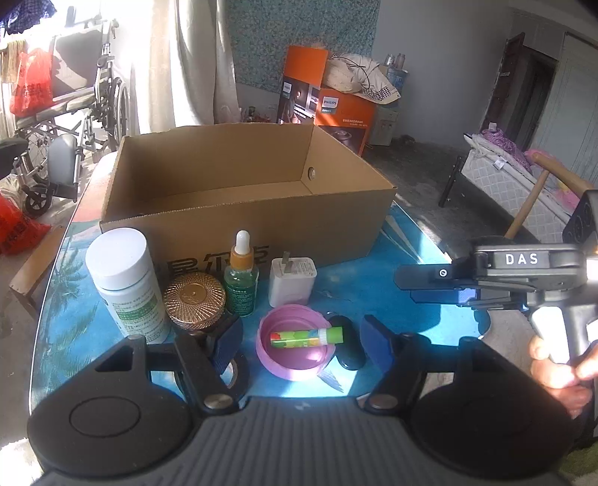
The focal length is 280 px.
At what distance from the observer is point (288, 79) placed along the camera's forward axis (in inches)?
57.03

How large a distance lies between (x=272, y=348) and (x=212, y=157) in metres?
0.301

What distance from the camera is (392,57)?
69.63 inches

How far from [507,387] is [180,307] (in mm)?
227

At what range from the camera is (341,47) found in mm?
1706

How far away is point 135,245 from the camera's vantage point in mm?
175

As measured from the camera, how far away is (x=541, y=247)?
117mm

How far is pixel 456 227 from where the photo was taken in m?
1.447

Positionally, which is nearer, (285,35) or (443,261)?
(443,261)

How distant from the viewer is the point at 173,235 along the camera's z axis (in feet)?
0.716

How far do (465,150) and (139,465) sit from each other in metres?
3.965

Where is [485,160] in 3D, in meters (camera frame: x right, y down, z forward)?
(1.009, -0.509, 1.237)

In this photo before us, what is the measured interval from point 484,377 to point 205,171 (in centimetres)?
43.4

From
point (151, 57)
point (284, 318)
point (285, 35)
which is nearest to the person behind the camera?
point (284, 318)

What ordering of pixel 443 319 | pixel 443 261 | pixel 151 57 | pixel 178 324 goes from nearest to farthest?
pixel 178 324 → pixel 443 319 → pixel 443 261 → pixel 151 57

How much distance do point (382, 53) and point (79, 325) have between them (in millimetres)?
2552

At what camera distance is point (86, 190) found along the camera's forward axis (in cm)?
38.1

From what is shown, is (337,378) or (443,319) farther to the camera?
(443,319)

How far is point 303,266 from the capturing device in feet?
0.910

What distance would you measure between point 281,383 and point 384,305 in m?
0.160

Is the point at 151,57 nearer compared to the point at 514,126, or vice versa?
the point at 151,57

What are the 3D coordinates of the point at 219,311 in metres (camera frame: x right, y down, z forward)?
(-0.070, 0.049, 0.227)

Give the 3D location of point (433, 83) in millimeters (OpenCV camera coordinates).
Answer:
(1316, -1699, 2194)
